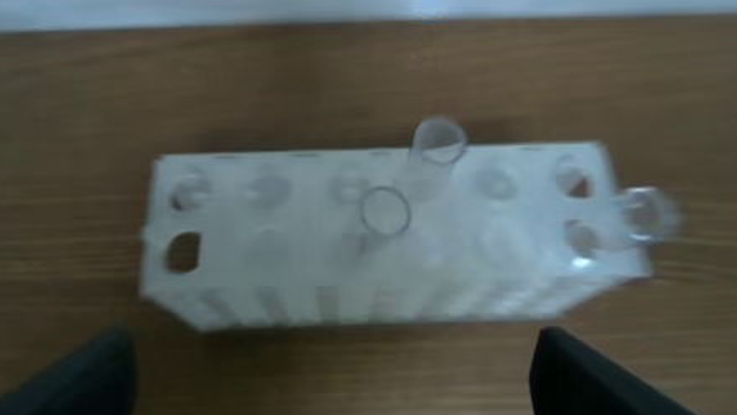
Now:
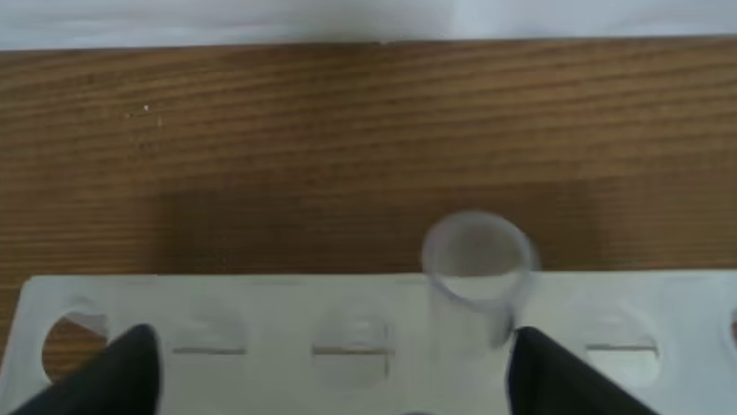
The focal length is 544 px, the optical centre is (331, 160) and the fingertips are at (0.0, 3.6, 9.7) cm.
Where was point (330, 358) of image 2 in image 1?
[336, 198]
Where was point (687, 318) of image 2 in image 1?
[531, 169]
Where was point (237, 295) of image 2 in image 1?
[284, 163]
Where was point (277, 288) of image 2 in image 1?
[306, 162]
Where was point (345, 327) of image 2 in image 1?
[348, 179]
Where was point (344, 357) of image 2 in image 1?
[344, 198]
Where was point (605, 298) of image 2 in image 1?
[491, 161]
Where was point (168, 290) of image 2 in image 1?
[243, 165]
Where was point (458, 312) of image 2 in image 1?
[427, 167]
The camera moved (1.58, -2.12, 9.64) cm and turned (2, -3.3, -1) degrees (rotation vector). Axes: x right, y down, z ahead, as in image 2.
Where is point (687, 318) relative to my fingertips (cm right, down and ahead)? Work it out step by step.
Same point in image 1: (531, 169)
Lens distortion: small
With the camera's turn undone = (531, 169) rotated by (-2, 3.3, 1) degrees = (567, 192)
Disparity in y = 192 - 318 = -126 px
Pixels from centre = 192 - 160 = 32 px
Depth = (focal length * move down - pixels from centre * move ahead) / disparity = (544 * (-2.12) - 32 * 9.64) / (-126) = (-1153.28 - 308.48) / (-126) = -1461.76 / (-126) = 11.6 cm
Right of the camera = (x - centre x) * depth / focal length = (687 - 331) * 11.6 / 544 = 7.6 cm
Down from the camera = (y - centre y) * depth / focal length = (318 - 160) * 11.6 / 544 = 3.4 cm
From the fingertips = (right, down, depth) - fingertips = (7.6, 3.4, 11.6) - (0.0, 3.6, 9.7) = (7.6, -0.2, 1.9) cm
Between the fingers? no
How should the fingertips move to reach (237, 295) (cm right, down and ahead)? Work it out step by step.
Same point in image 1: (284, 163)
Lens distortion: small
With the camera's turn undone = (284, 163) rotated by (-2, 3.3, 1) degrees = (315, 181)
Disparity in y = 181 - 295 = -114 px
Pixels from centre = 181 - 160 = 21 px
Depth = (focal length * move down - pixels from centre * move ahead) / disparity = (544 * (-2.12) - 21 * 9.64) / (-114) = (-1153.28 - 202.44) / (-114) = -1355.72 / (-114) = 11.9 cm
Right of the camera = (x - centre x) * depth / focal length = (237 - 331) * 11.9 / 544 = -2.1 cm
Down from the camera = (y - centre y) * depth / focal length = (295 - 160) * 11.9 / 544 = 3.0 cm
From the fingertips = (right, down, depth) - fingertips = (-2.1, 3.0, 11.9) - (0.0, 3.6, 9.7) = (-2.1, -0.6, 2.2) cm
Between the fingers? no
